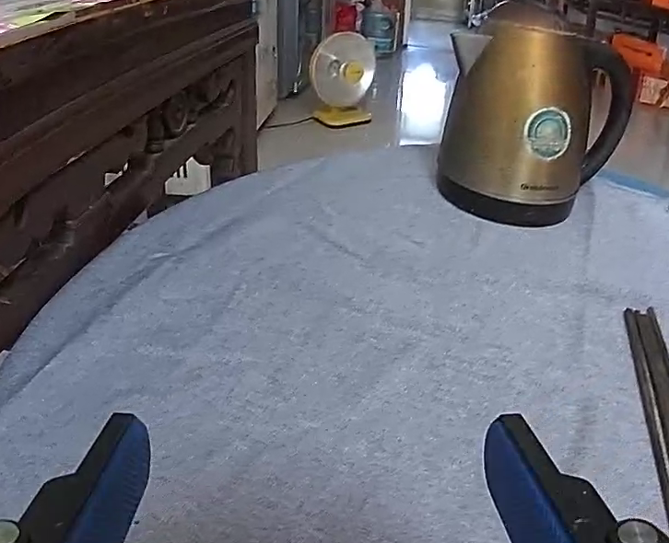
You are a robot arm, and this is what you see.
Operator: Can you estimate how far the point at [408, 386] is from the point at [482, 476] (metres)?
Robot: Around 0.080 m.
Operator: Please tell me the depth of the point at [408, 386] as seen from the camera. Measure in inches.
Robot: About 13.8 in.
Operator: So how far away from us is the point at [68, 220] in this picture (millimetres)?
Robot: Roughly 441 mm from the viewpoint.
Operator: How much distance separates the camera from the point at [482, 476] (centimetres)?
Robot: About 29.3 cm from the camera.
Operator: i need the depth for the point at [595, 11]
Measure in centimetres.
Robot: It's roughly 330.5 cm from the lens.
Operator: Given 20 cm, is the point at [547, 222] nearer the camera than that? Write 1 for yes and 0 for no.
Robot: 0
